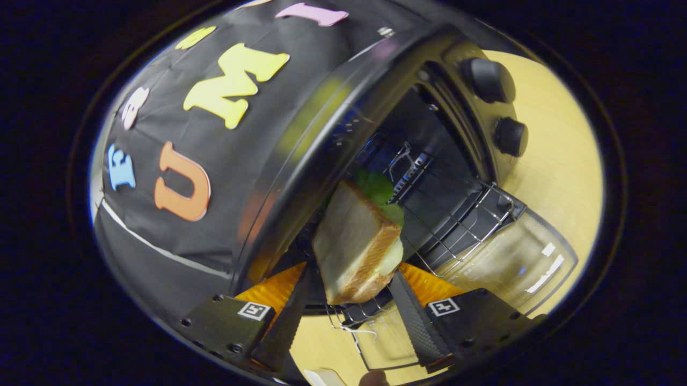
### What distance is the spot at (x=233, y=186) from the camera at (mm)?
approx. 496 millimetres

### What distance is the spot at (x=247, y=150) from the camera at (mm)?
approx. 474 millimetres

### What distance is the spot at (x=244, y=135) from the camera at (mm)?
approx. 452 millimetres

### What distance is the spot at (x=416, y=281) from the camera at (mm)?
approx. 96 millimetres

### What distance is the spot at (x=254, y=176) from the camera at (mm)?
approx. 512 millimetres

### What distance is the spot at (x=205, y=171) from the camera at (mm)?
approx. 438 millimetres

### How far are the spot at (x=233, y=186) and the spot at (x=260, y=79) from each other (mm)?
approx. 435 millimetres

